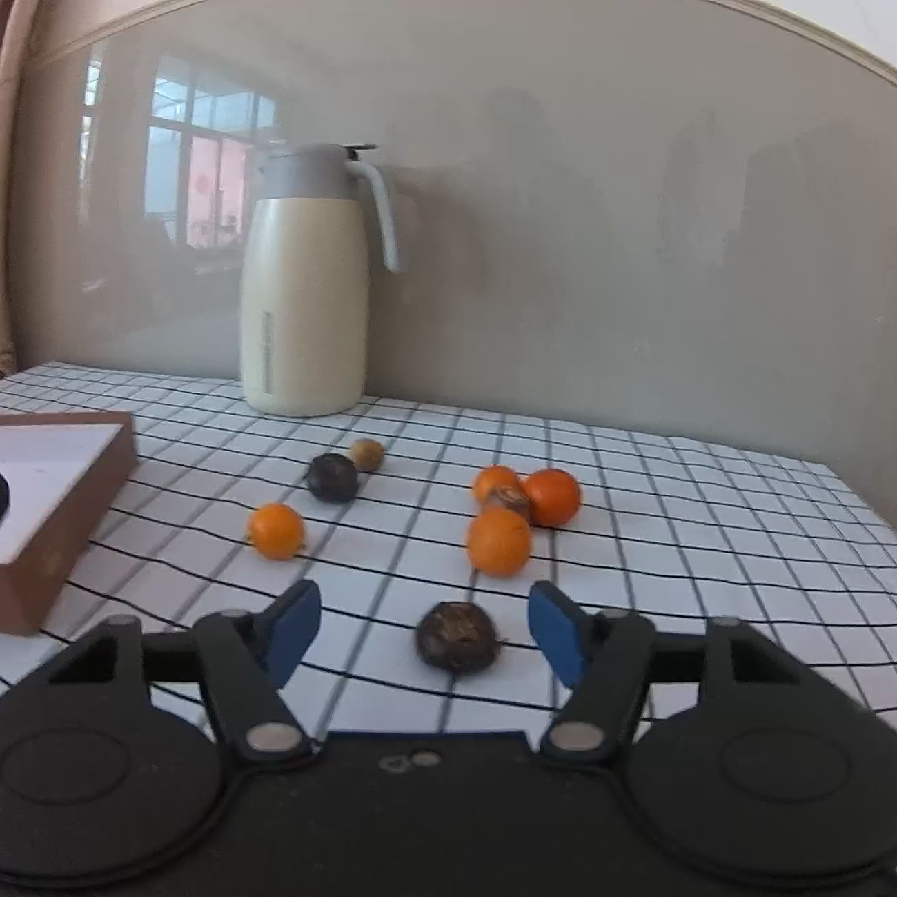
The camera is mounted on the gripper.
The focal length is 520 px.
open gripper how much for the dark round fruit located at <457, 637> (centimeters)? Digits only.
3.8
